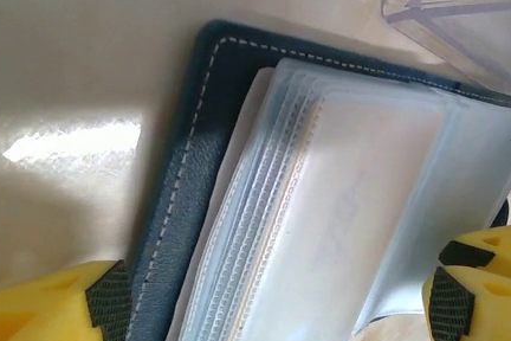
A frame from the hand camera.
The distance from the fingertips to the dark navy wallet at (231,52) is 0.048 m.
